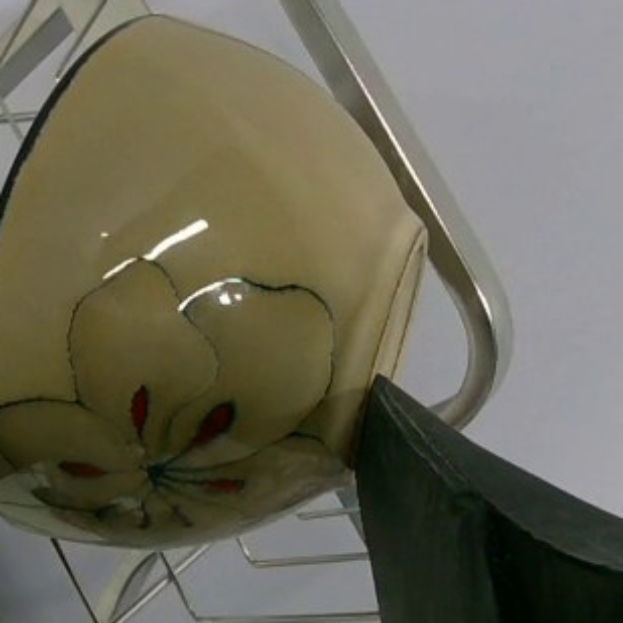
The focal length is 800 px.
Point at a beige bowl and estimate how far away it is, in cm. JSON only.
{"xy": [200, 271], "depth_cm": 12.1}
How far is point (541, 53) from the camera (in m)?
0.299
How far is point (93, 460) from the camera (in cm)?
12.4
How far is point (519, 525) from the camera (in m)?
0.076
